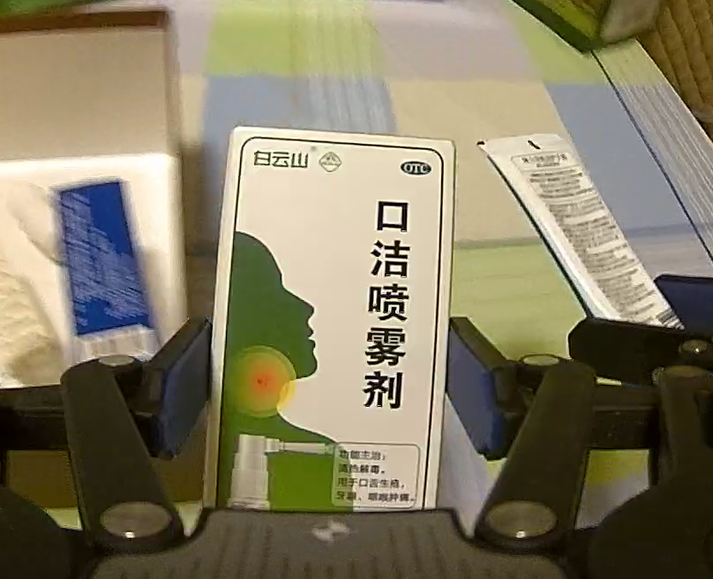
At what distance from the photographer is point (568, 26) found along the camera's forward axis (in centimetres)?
58.5

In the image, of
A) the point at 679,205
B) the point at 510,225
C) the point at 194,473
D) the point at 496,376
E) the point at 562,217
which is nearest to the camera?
the point at 496,376

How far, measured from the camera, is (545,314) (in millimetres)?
400

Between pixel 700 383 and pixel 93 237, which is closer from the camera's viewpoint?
pixel 700 383

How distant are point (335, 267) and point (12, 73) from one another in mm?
311

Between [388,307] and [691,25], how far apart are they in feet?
2.804

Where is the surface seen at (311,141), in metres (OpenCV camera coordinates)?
(-0.011, -0.034, 0.150)

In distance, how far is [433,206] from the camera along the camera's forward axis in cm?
15.2

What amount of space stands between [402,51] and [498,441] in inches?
19.25

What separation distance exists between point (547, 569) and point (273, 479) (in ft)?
0.306

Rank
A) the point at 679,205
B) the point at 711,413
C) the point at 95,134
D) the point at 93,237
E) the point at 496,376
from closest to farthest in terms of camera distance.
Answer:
the point at 711,413 → the point at 496,376 → the point at 93,237 → the point at 95,134 → the point at 679,205

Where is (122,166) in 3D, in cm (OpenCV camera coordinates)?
(-15.8, -8.0, 41.9)

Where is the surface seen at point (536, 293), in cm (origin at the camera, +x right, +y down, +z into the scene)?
(11.5, 0.5, 41.0)

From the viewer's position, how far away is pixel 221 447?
0.143 m

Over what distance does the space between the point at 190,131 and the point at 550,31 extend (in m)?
0.379

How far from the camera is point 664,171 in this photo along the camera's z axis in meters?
0.499

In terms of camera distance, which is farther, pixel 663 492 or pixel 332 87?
pixel 332 87

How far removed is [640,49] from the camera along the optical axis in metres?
0.612

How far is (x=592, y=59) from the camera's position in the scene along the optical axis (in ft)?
1.916

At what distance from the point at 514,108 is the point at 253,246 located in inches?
16.77

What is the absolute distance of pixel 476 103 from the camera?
51.5 centimetres

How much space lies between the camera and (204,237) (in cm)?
39.8

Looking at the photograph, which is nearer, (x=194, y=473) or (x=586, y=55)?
(x=194, y=473)
